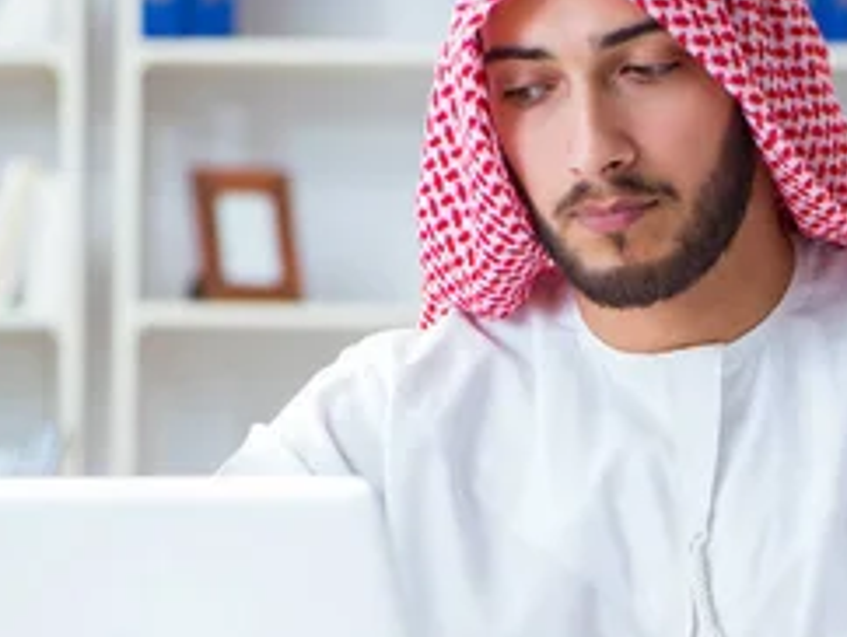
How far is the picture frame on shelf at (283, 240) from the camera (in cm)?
508.6
